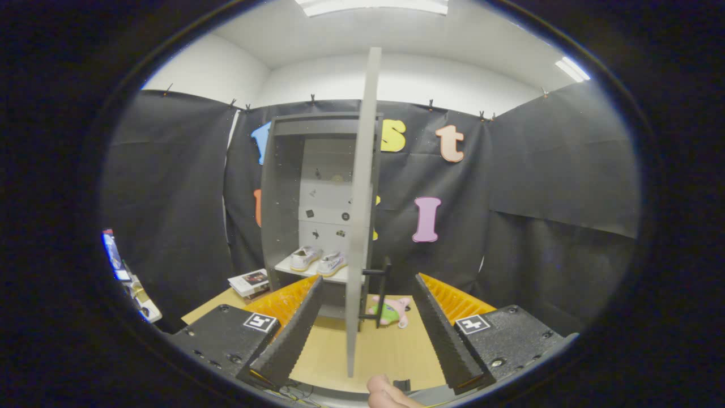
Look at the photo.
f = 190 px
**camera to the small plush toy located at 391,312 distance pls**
about 30.7 inches

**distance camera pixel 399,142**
about 41.2 inches

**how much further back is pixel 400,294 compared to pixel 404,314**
about 13.3 inches

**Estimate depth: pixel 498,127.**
about 35.2 inches

